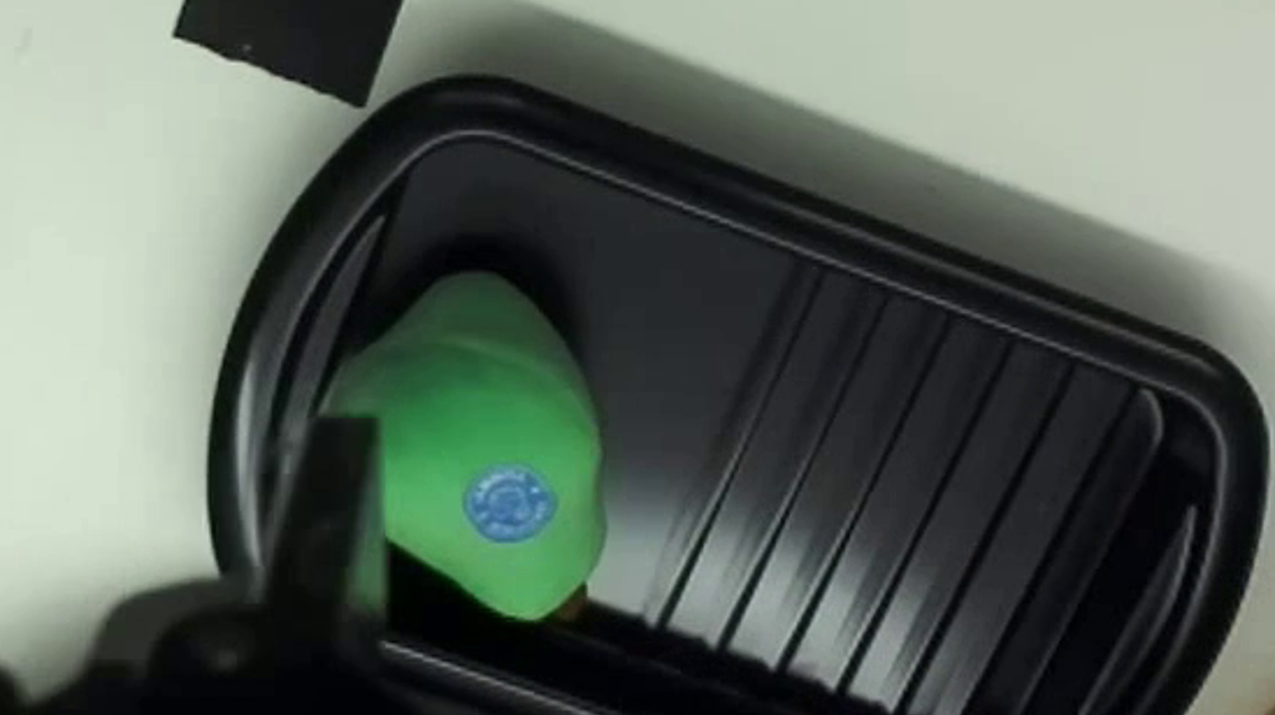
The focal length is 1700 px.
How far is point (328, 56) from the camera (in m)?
0.420
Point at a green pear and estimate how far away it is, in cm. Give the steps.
Pixel: (498, 402)
Edges: (412, 310), (560, 607)
Span in the image = √((560 - 412)² + (607 - 310)²) = 332 px
Real span ≈ 8.0 cm
Depth = focal length · real span / span in the image = 1700 · 8.0 / 332 = 41.0 cm
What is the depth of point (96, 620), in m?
0.461
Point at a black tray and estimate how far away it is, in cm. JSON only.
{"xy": [939, 463], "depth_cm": 44.1}
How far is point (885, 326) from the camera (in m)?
0.431
